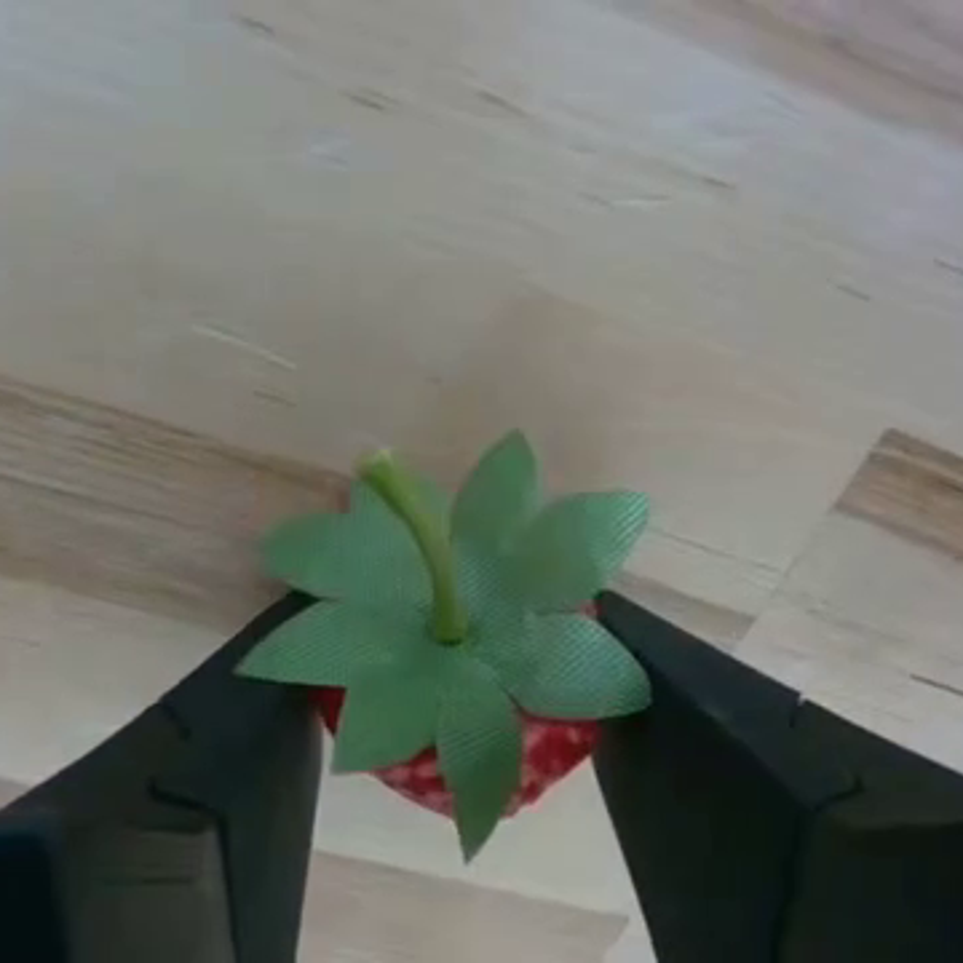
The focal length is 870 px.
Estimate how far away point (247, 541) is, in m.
0.102
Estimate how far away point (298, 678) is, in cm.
8.1
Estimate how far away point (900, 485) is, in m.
0.104
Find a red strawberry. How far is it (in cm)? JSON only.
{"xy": [448, 656], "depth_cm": 8.9}
